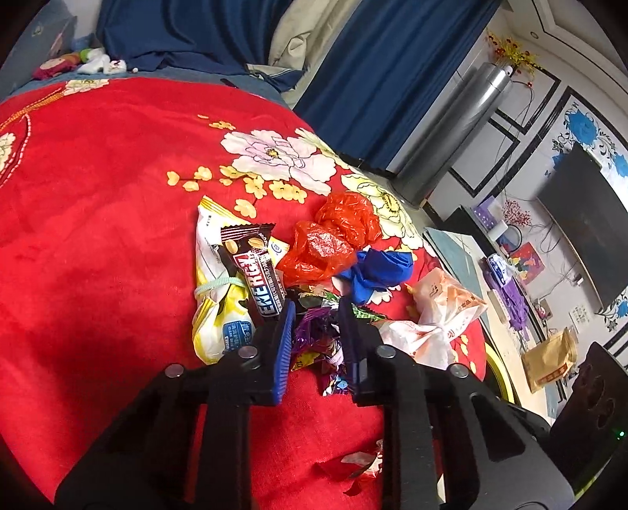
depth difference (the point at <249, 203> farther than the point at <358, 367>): 16 centimeters
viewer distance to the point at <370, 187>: 37 centimeters
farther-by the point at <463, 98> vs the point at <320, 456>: 153 centimeters
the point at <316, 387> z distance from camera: 13 centimeters
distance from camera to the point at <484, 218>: 183 centimeters
